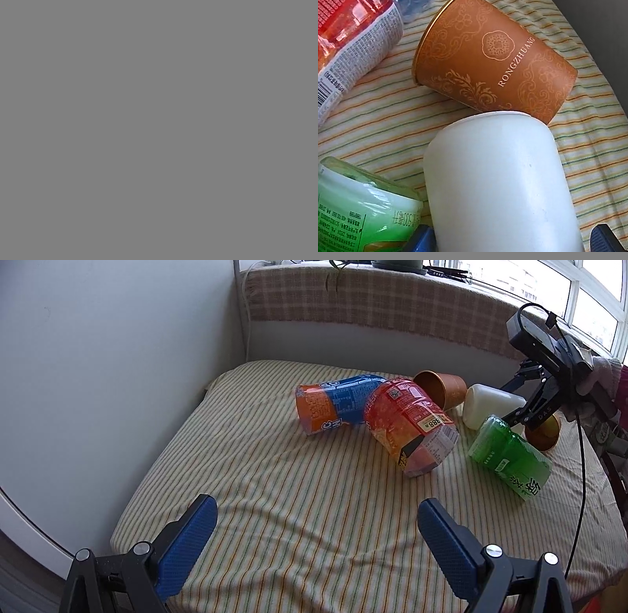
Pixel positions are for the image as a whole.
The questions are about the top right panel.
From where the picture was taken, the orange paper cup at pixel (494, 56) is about 12 centimetres away.
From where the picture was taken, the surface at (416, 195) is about 12 centimetres away.
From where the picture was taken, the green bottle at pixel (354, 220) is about 9 centimetres away.
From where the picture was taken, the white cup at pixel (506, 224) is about 9 centimetres away.
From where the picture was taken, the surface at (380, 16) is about 14 centimetres away.
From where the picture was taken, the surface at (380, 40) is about 15 centimetres away.
